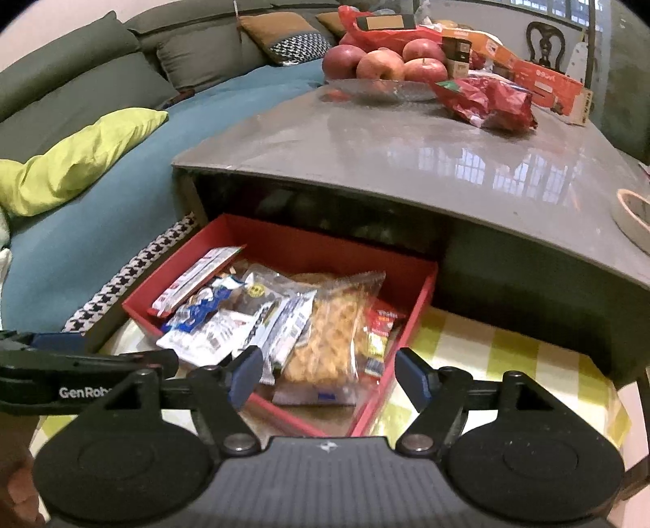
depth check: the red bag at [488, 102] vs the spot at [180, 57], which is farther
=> The spot at [180, 57]
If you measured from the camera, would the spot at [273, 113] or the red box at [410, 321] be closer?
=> The red box at [410, 321]
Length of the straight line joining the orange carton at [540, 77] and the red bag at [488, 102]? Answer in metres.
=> 0.322 meters
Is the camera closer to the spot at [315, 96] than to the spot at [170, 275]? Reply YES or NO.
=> NO
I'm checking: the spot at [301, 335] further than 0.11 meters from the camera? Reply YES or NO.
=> YES
